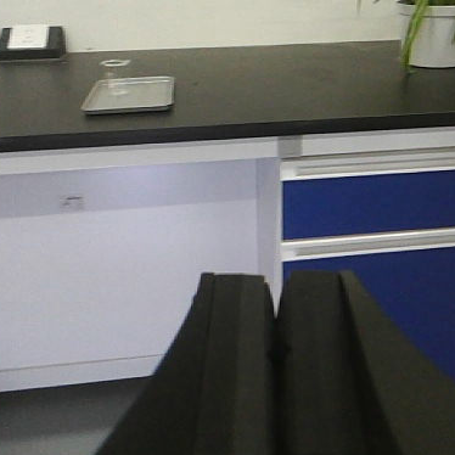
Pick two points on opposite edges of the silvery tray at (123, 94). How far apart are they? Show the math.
Actual size ≈ 15.0 cm
Edge pixels: (87, 97), (173, 91)
Size in the image = √((173 - 87)² + (97 - 91)²) = 86 px
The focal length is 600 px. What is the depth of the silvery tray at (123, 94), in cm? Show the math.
Distance from the camera = focal length × actual size / size in the image = 600 × 15.0 / 86 = 104.7 cm
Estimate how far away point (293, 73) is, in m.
1.275
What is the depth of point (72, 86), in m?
1.190
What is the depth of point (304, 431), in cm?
7.3
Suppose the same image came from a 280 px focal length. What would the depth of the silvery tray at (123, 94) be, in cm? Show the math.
Distance from the camera = focal length × actual size / size in the image = 280 × 15.0 / 86 = 48.8 cm
